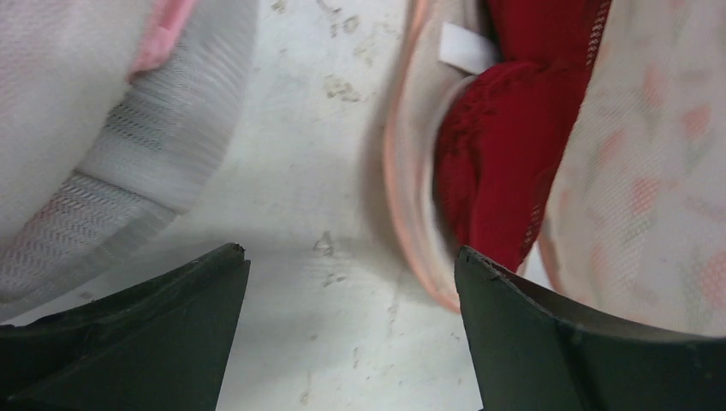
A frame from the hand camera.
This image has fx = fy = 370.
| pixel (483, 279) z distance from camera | 11.1 cm |
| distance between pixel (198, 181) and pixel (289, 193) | 4.3 cm |
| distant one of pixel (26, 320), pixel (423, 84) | Pixel (423, 84) |
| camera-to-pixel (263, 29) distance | 15.6 cm |
